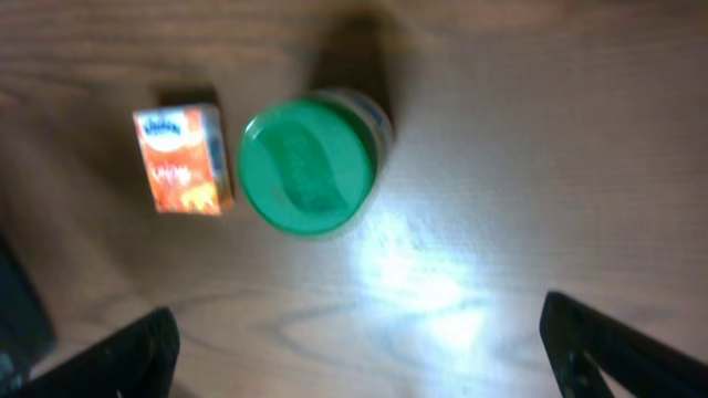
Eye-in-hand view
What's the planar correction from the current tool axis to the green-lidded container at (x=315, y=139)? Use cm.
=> 1.6 centimeters to the left, 2.8 centimeters up
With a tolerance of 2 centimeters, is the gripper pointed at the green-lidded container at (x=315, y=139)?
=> No
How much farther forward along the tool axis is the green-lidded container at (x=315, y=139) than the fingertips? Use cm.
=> 8.3 centimeters
